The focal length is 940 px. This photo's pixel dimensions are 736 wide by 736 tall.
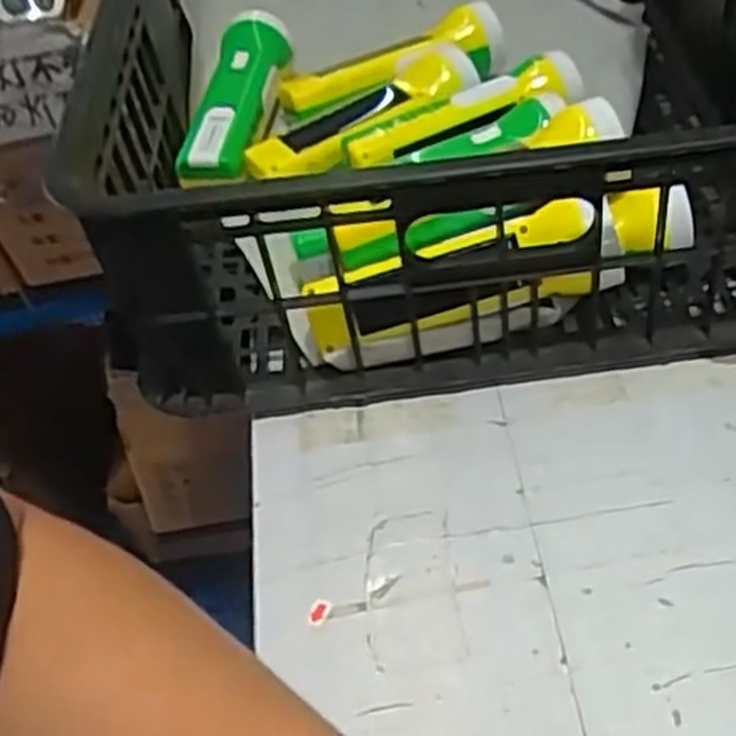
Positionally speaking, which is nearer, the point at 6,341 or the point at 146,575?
the point at 146,575

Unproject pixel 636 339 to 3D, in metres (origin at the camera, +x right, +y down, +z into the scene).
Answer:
(0.146, -0.015, 0.497)

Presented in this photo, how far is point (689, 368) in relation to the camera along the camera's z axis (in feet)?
1.609

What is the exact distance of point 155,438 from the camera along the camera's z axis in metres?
1.035

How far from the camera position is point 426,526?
446 mm

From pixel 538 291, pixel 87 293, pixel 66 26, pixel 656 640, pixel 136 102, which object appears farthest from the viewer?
pixel 87 293

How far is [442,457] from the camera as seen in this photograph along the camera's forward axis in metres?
0.479

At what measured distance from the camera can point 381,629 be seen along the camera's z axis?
16.21 inches

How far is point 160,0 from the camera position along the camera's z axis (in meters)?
0.723

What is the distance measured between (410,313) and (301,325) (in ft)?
0.241

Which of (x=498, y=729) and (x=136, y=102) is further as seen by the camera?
(x=136, y=102)

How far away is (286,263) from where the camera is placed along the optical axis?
0.594m

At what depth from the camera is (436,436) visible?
49.1 centimetres

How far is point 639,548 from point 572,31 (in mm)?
600

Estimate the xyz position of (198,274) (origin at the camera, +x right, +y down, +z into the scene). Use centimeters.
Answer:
(-7.6, -4.2, 46.0)

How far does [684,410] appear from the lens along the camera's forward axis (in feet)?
1.542

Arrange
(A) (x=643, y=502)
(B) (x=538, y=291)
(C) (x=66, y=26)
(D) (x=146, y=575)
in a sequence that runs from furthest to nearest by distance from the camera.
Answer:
(C) (x=66, y=26) > (B) (x=538, y=291) > (A) (x=643, y=502) > (D) (x=146, y=575)

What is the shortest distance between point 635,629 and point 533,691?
0.053m

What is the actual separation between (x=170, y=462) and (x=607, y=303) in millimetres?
649

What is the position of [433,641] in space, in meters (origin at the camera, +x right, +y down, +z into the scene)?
(0.029, 0.120, 0.402)

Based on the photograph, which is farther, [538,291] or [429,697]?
[538,291]

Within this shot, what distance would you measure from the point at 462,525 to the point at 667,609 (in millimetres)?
105

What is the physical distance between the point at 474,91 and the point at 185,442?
0.554 metres
